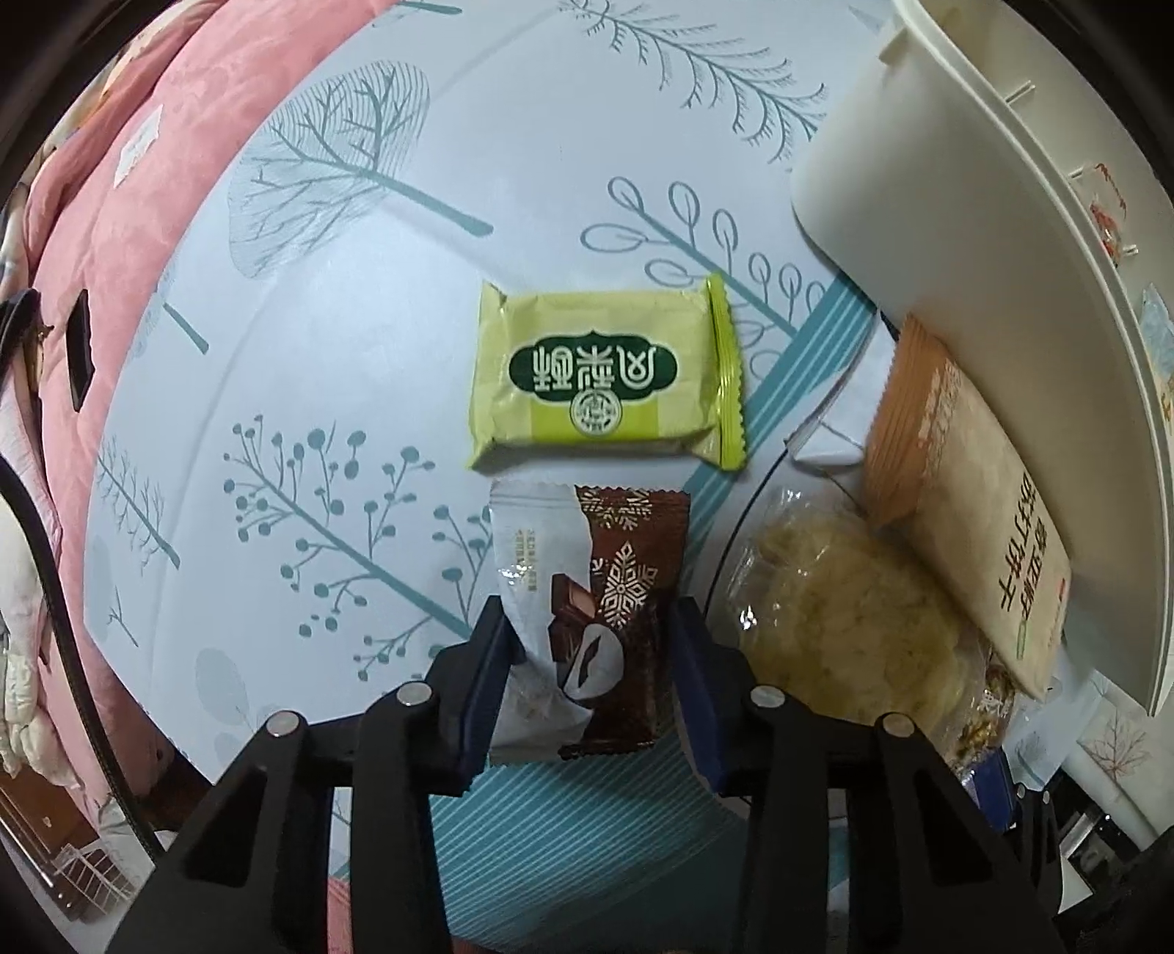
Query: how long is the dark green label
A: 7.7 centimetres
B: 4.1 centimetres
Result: B
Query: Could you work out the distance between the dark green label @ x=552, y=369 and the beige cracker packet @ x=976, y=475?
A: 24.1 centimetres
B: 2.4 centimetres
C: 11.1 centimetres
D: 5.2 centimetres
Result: C
